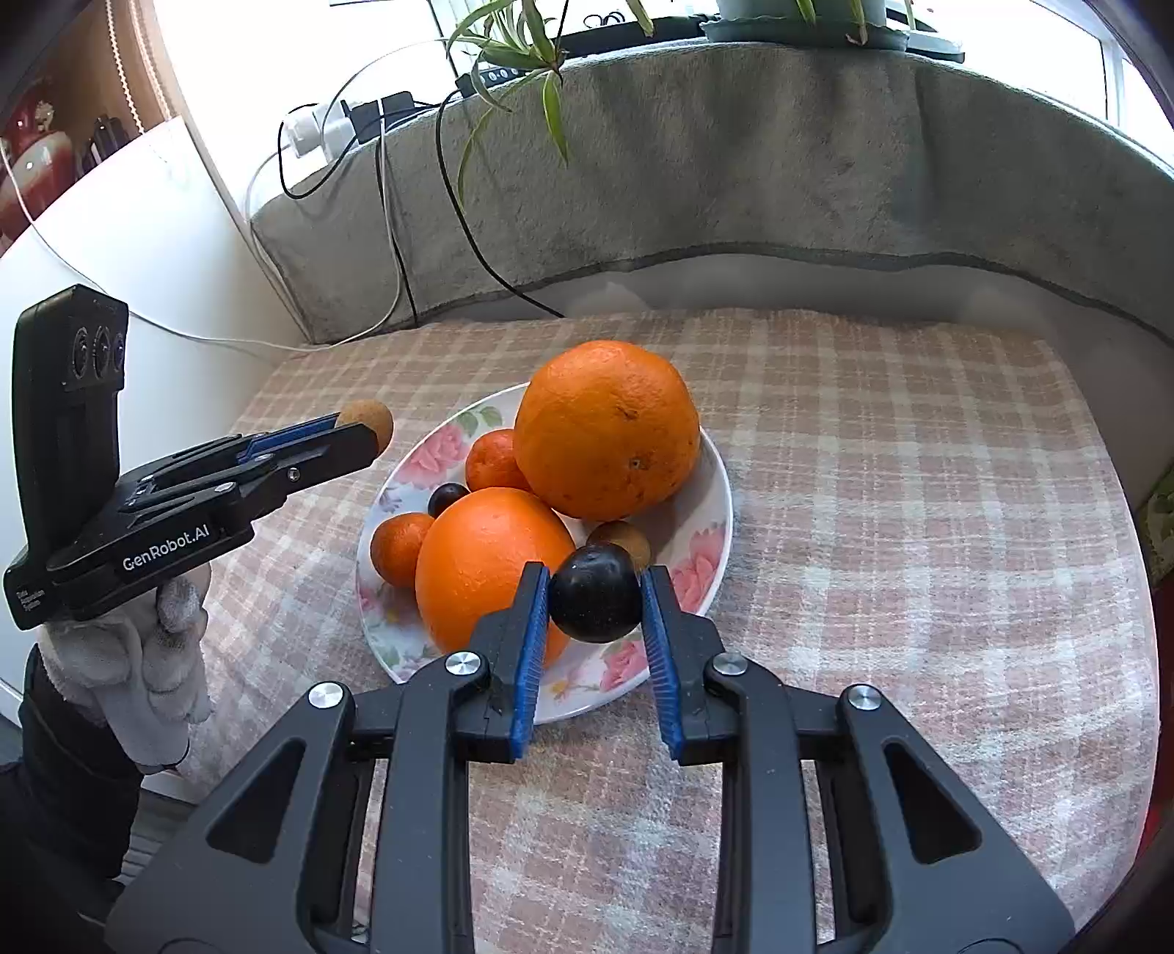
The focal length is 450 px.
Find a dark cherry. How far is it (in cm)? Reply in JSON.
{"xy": [596, 604], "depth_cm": 11.0}
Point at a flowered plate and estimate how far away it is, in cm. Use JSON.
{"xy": [690, 528], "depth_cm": 18.0}
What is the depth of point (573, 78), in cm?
21.7
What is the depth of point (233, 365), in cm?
41.9
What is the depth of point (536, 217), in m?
0.314
